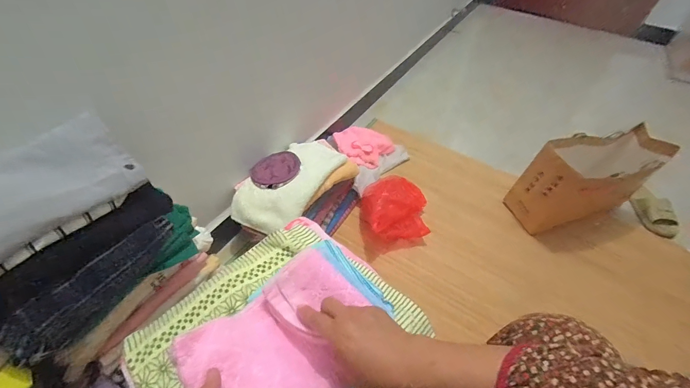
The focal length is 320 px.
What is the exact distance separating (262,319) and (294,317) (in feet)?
0.138

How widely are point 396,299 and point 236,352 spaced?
272 mm

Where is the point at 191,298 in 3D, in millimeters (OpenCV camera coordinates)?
(-239, 162, 490)

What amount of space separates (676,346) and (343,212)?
93.0 cm

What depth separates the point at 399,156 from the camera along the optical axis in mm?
1217

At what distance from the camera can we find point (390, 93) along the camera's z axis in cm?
144.8

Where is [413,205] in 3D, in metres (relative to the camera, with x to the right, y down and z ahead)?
(0.202, 0.035, 0.943)

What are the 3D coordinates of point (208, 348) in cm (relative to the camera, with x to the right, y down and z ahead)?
(-14.2, 16.0, 32.7)

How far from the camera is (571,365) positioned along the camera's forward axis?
28.7cm

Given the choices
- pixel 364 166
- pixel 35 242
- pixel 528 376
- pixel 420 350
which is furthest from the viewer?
pixel 364 166

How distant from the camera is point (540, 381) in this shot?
0.918 ft

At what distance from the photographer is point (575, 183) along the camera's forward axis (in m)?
0.858

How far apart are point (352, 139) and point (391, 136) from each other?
23.8 centimetres

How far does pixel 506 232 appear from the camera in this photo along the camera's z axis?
97.0 cm

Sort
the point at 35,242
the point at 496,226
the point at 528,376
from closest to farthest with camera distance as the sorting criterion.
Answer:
the point at 528,376
the point at 35,242
the point at 496,226

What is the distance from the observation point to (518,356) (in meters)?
0.304

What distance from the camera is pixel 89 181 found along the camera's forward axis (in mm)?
425

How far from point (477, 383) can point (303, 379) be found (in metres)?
0.188

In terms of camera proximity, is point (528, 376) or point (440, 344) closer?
point (528, 376)

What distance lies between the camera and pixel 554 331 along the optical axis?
35.8 cm

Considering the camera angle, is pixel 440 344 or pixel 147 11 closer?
pixel 440 344

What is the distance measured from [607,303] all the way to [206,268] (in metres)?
1.049
